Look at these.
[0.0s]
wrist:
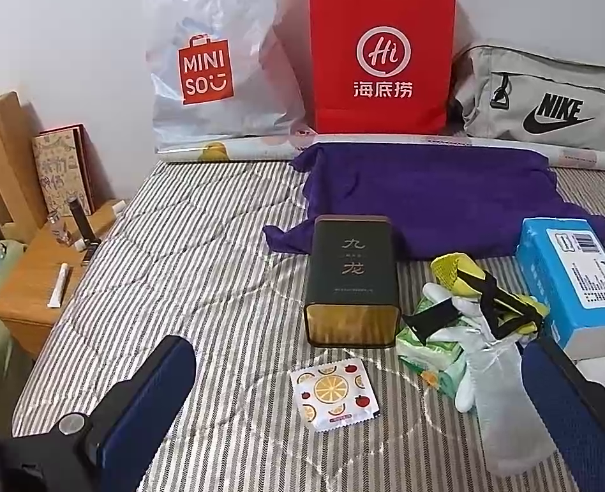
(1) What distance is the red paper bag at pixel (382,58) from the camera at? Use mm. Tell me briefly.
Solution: 557 millimetres from the camera.
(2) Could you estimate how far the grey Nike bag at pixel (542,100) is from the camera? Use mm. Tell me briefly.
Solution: About 532 millimetres.
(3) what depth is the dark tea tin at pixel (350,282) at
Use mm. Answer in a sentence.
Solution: Its depth is about 327 millimetres.
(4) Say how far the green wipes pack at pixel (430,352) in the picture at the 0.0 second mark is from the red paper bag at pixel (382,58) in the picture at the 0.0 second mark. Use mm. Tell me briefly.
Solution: roughly 458 millimetres
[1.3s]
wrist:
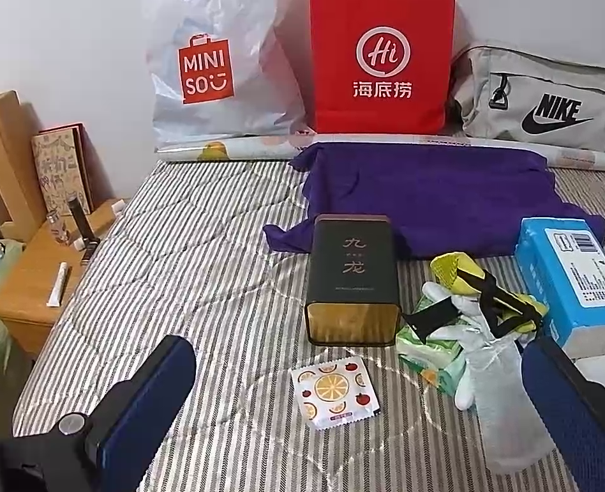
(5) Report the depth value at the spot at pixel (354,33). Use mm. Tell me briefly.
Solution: Looks like 537 millimetres.
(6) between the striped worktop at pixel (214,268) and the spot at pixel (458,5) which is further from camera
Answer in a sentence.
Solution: That's the spot at pixel (458,5).
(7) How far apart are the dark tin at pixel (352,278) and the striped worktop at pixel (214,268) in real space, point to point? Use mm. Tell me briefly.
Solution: Best guess: 184 millimetres.
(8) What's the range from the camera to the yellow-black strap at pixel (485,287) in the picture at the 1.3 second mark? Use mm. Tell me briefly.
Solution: 278 millimetres or so.
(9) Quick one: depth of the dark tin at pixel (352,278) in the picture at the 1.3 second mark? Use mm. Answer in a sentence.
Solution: Its depth is about 331 millimetres.
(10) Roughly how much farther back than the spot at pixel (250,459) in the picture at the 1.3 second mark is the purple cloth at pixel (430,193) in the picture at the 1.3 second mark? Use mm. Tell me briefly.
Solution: Around 238 millimetres deeper.
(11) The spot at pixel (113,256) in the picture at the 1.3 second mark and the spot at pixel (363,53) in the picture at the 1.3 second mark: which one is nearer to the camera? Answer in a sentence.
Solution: It looks like the spot at pixel (113,256) in the picture at the 1.3 second mark is nearer.
